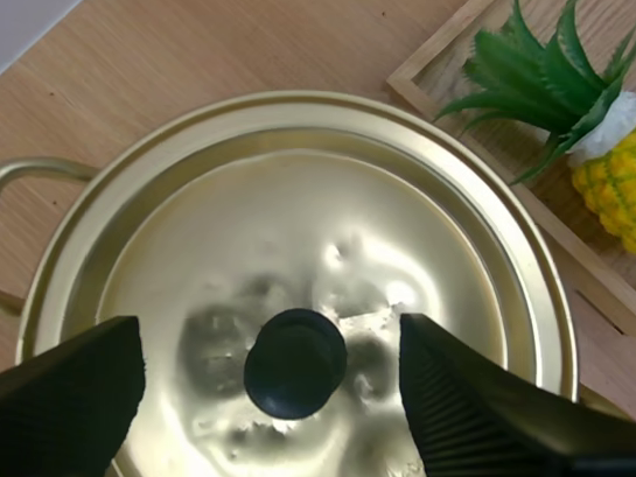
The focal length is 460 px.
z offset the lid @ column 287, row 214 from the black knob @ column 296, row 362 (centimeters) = 3.3
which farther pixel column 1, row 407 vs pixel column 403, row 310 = pixel column 403, row 310
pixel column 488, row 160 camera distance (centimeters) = 19.2
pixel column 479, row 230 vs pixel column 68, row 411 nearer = pixel column 68, row 411
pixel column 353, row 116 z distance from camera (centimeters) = 14.7
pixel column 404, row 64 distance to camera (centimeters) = 20.0
